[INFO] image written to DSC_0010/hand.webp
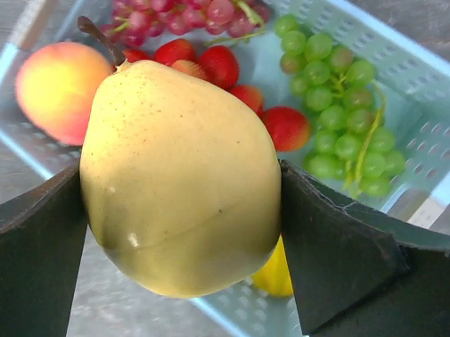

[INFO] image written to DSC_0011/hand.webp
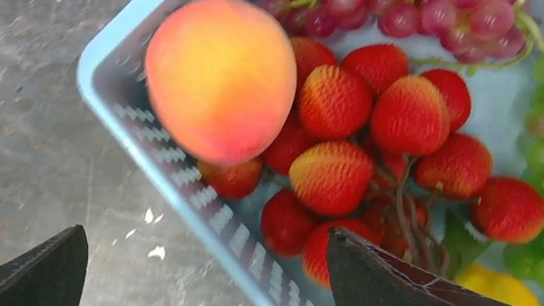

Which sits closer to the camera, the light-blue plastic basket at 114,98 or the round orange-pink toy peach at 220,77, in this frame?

round orange-pink toy peach

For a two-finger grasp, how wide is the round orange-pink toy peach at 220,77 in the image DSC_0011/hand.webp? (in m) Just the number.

0.073

